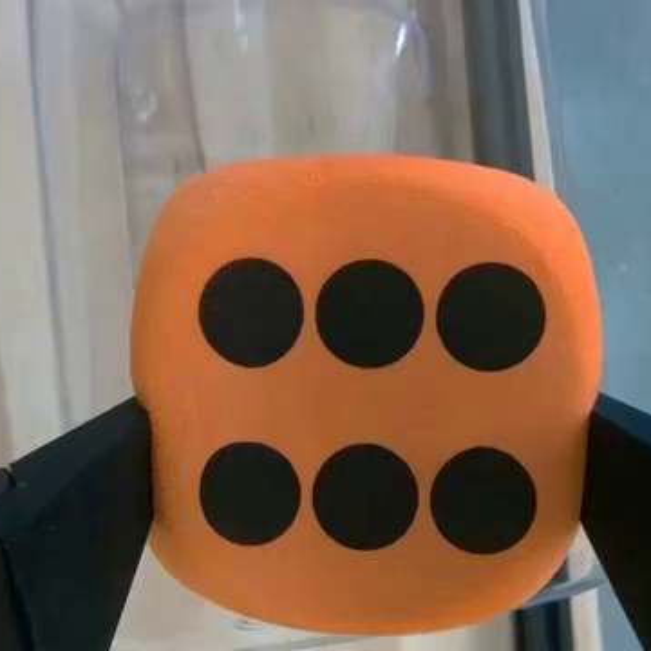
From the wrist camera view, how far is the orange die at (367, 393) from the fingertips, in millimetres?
21 millimetres.
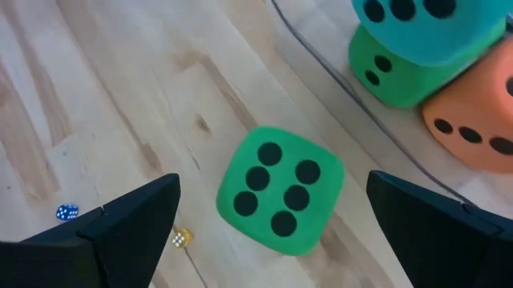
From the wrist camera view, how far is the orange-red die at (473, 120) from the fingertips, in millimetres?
173 millimetres.
